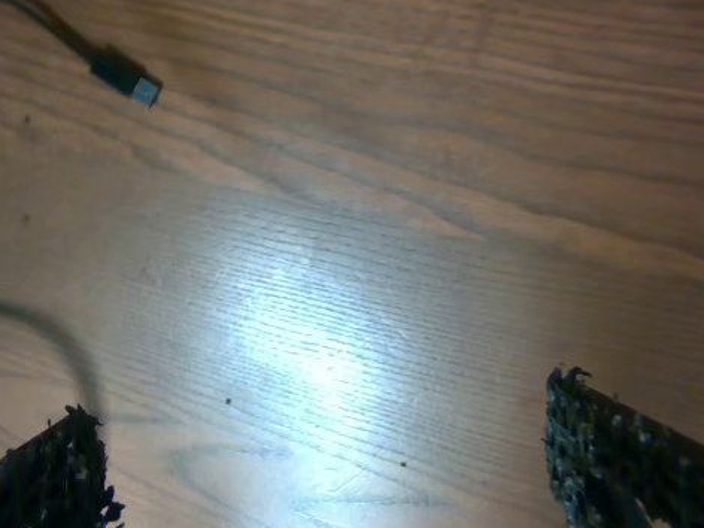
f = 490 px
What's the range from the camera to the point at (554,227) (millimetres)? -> 259 mm
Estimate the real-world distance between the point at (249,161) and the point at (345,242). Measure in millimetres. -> 71 mm
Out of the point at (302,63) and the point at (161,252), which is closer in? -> The point at (302,63)
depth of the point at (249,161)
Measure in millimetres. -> 271 mm
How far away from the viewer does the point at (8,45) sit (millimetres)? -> 268 mm
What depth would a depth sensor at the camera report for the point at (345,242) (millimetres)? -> 278 mm
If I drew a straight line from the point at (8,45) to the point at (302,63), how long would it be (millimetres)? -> 181 mm
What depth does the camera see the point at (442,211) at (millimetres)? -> 265 mm
